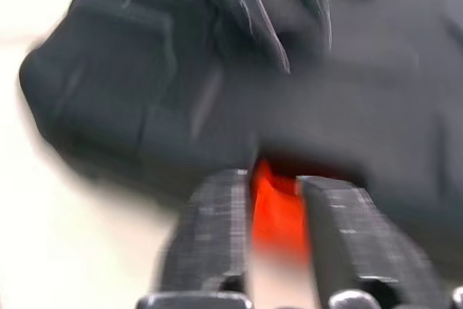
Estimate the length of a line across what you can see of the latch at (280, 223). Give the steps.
Actual span ≈ 2.7 cm
Edges: (280, 175), (280, 256)
Span in pixels = 256 − 175 = 81 px
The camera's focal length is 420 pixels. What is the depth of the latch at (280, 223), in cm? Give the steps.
Depth = focal length × actual span ÷ span in pixels = 420 × 2.7 ÷ 81 = 14.0 cm
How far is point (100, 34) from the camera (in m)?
0.164
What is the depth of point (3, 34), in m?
0.243
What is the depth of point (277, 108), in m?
0.140
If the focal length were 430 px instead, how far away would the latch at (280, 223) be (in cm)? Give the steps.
Depth = focal length × actual span ÷ span in pixels = 430 × 2.7 ÷ 81 = 14.3 cm
